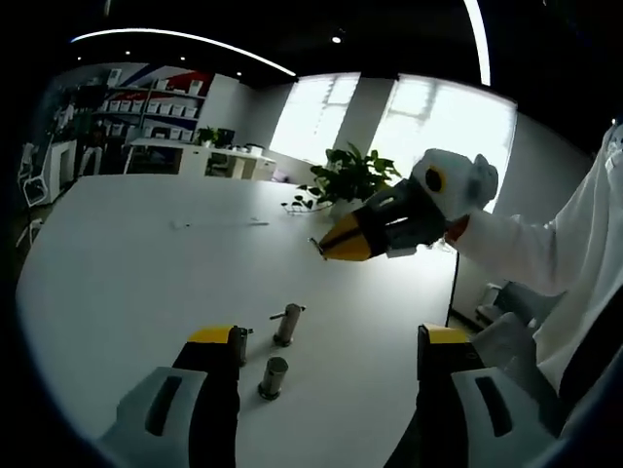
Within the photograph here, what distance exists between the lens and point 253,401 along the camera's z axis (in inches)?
6.29

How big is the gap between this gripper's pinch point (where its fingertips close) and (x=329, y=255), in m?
0.101

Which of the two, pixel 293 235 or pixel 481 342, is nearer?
pixel 481 342

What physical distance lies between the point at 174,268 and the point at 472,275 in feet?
8.409

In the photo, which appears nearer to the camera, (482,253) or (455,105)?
(482,253)

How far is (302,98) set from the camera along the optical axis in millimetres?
3440

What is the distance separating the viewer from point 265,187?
107.5 cm

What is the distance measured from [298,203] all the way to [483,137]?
7.997 ft

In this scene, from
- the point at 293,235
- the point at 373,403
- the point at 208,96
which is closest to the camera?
the point at 373,403

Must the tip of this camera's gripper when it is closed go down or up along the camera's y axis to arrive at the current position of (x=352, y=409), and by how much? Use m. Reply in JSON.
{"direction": "down", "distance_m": 0.147}

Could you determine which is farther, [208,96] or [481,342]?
[208,96]

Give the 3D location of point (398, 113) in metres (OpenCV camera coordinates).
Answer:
(1.020, -1.713, 2.329)

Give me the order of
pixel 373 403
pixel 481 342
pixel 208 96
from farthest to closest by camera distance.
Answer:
pixel 208 96 → pixel 481 342 → pixel 373 403

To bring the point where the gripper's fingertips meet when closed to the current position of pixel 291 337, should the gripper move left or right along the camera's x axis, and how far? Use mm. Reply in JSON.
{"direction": "left", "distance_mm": 48}

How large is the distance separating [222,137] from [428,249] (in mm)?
3593

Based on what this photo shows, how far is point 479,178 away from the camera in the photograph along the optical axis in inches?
5.92

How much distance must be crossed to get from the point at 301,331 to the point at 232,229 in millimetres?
340

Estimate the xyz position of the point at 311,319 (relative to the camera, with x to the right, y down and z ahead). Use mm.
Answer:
(-20, 132, 318)

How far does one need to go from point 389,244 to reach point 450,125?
268.9cm

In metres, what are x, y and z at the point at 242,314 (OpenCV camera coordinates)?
(-0.121, 0.112, 0.273)

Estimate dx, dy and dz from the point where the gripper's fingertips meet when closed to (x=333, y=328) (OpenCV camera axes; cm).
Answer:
(1.1, 8.7, 19.8)

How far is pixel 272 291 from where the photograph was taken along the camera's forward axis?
1.144 feet

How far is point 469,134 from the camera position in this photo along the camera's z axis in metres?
1.797

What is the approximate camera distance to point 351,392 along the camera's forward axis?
208mm

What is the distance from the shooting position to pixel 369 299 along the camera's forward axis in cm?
42.4

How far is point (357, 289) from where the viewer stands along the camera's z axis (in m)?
0.451

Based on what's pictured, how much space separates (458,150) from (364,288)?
2.410 metres
